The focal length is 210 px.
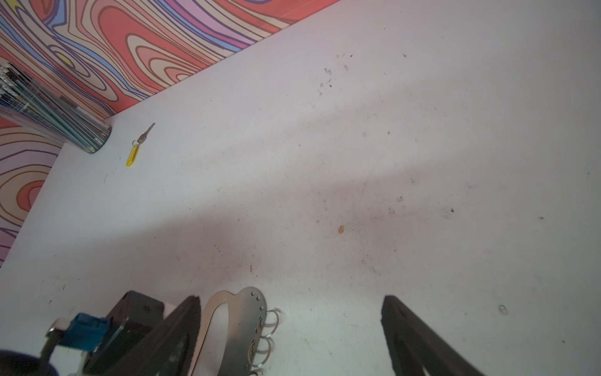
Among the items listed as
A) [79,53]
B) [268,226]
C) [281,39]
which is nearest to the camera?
[268,226]

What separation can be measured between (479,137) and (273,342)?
0.885 ft

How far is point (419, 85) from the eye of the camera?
24.7 cm

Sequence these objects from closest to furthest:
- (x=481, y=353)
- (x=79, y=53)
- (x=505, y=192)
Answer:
(x=481, y=353)
(x=505, y=192)
(x=79, y=53)

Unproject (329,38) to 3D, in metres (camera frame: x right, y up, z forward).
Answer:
(0.068, 0.231, 0.347)

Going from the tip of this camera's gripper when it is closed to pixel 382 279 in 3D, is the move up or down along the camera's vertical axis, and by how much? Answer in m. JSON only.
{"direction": "down", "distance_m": 0.026}

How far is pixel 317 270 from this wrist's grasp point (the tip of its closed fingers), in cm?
12.4

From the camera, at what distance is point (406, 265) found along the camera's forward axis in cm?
18.4

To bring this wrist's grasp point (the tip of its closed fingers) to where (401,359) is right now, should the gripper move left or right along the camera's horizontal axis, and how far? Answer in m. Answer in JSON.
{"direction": "right", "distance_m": 0.045}

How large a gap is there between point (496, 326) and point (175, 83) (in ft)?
2.249

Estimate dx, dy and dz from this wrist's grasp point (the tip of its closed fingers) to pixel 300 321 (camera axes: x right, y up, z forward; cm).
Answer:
(1.3, -6.8, 10.5)

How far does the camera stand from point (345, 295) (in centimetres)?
19.3

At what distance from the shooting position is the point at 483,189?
184mm

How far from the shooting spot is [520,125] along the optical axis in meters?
0.192

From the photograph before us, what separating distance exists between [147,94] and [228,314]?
1.934 feet

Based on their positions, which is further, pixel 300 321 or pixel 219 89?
pixel 219 89

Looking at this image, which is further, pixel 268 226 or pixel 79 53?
pixel 79 53

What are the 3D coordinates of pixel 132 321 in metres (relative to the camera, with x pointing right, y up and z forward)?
(-0.103, -0.083, 0.139)

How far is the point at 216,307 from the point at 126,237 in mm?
225

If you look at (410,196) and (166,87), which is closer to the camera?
(410,196)

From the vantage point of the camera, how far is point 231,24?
0.439 metres

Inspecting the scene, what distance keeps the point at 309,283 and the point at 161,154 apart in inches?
14.32

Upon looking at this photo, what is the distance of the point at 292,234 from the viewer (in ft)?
0.778

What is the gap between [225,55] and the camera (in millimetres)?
491

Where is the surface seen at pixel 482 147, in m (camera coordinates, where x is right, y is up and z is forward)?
(0.182, 0.035, 0.197)

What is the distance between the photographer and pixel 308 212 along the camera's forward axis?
240mm

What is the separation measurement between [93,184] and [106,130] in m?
0.144
